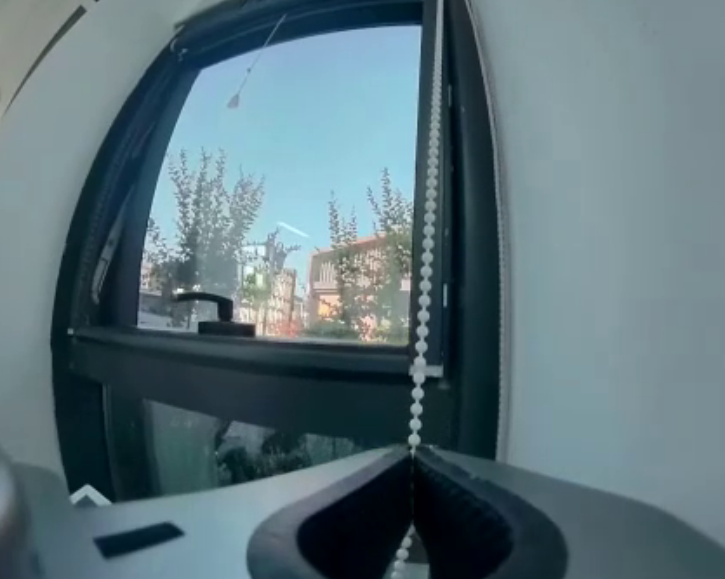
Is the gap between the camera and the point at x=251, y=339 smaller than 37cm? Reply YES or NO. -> YES.
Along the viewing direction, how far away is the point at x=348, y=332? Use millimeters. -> 378mm.
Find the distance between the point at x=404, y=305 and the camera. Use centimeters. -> 36.6cm.
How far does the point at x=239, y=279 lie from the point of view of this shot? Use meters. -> 0.442m.
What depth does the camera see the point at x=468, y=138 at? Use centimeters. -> 24.1cm.
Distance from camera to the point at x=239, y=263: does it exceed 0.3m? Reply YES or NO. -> YES.
